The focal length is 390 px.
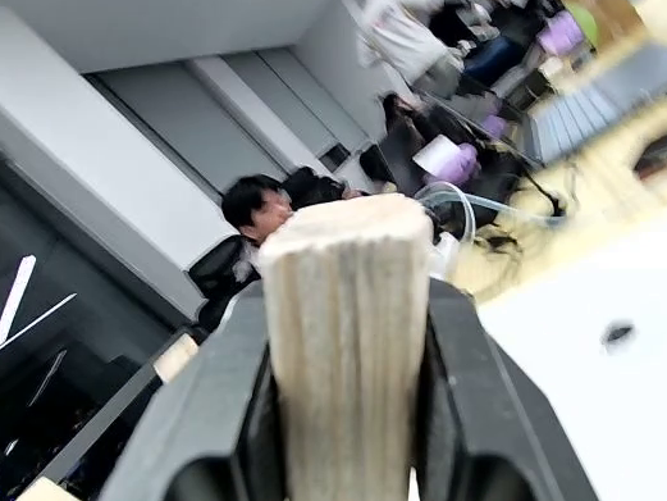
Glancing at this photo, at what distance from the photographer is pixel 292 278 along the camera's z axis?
6.2cm

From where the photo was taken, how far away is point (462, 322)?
7.2 centimetres

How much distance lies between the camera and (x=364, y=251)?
0.198ft

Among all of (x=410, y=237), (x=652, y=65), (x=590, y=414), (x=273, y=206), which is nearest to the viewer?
(x=410, y=237)

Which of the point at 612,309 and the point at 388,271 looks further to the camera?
the point at 612,309

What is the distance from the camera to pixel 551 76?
1.180m

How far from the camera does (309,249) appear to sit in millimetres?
60

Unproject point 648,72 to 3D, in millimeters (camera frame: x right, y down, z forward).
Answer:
(531, -300, 629)

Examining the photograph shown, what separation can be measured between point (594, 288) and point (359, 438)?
367 mm

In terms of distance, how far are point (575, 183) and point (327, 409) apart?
0.601m

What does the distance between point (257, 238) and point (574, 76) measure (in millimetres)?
1049

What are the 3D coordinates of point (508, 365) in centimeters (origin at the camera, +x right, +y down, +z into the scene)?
(2.9, 1.9, 6.3)

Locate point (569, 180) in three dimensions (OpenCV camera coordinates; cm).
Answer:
(35.2, -10.5, 56.5)

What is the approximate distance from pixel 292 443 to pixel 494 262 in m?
0.531

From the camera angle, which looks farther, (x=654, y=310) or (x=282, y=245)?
(x=654, y=310)

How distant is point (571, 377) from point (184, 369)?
326mm

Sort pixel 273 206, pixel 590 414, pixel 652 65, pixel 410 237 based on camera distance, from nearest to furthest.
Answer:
pixel 410 237 → pixel 590 414 → pixel 652 65 → pixel 273 206

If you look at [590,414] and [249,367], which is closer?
[249,367]

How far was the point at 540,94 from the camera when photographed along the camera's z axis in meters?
1.051

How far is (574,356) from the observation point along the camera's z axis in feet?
1.020

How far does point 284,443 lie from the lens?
0.231 feet

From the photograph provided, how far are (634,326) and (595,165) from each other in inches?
13.38

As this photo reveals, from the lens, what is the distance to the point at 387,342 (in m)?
0.064
